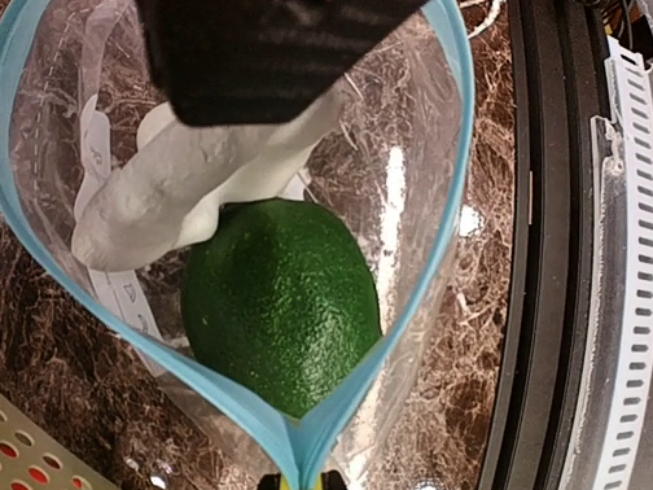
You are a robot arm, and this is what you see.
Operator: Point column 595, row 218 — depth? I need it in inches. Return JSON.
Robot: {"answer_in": 8.8}
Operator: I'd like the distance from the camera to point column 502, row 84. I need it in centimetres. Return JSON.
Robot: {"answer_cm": 22.0}
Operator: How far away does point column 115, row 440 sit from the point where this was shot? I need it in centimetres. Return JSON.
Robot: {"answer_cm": 16.4}
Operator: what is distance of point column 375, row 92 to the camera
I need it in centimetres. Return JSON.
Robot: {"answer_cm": 20.4}
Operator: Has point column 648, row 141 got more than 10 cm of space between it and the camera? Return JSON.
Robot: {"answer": true}
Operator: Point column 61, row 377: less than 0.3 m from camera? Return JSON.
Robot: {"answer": true}
